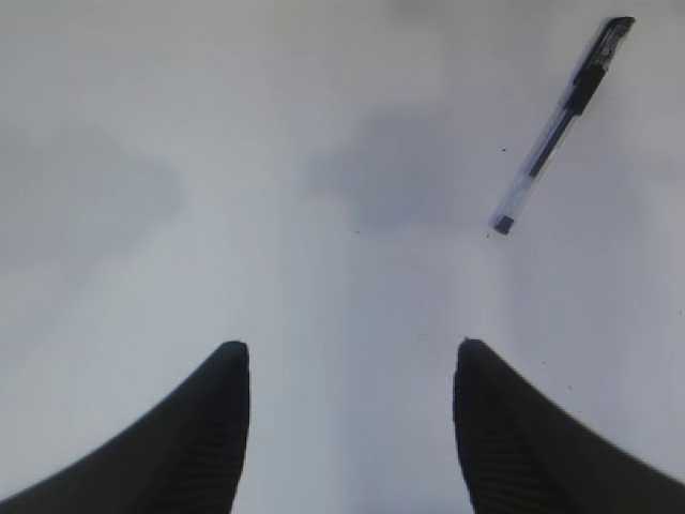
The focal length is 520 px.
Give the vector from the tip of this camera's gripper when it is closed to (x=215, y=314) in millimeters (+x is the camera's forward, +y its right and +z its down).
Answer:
(156, -69, 8)

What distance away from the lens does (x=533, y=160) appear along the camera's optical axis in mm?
309

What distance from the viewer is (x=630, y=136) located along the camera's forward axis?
32.0cm

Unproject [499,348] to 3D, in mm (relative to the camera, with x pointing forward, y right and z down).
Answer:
(303, 90, 63)

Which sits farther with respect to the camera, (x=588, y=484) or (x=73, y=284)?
(x=73, y=284)

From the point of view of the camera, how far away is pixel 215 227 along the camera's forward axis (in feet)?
0.909

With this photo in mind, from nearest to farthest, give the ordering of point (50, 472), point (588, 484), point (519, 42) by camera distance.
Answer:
point (588, 484) → point (50, 472) → point (519, 42)

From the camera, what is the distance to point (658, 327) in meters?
0.321

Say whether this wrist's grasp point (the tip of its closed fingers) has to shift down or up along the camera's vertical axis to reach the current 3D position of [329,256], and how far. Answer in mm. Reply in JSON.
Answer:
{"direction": "up", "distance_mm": 22}

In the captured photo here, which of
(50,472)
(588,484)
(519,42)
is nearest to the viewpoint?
(588,484)

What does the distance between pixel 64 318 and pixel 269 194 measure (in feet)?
0.389

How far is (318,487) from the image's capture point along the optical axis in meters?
0.283

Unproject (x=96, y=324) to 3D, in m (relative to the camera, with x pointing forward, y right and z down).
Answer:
(0.266, -0.123, 0.043)

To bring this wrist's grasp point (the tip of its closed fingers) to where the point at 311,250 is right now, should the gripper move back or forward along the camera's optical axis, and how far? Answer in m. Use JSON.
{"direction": "forward", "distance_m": 0.165}

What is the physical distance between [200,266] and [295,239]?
5.2 centimetres

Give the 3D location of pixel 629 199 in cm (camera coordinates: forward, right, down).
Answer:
(31.9, 17.3, -2.4)

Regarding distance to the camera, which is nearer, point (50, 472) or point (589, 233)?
point (50, 472)

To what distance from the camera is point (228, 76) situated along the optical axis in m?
0.279

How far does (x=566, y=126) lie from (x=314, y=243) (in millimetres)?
164

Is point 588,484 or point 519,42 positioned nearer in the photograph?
point 588,484

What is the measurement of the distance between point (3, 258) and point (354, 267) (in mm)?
175

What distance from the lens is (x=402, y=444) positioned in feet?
0.958

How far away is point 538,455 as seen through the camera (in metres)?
0.075

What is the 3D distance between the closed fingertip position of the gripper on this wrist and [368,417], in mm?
181

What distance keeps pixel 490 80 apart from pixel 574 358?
16.9 centimetres

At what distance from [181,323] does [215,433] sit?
0.191m

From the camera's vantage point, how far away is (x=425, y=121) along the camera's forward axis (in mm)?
298
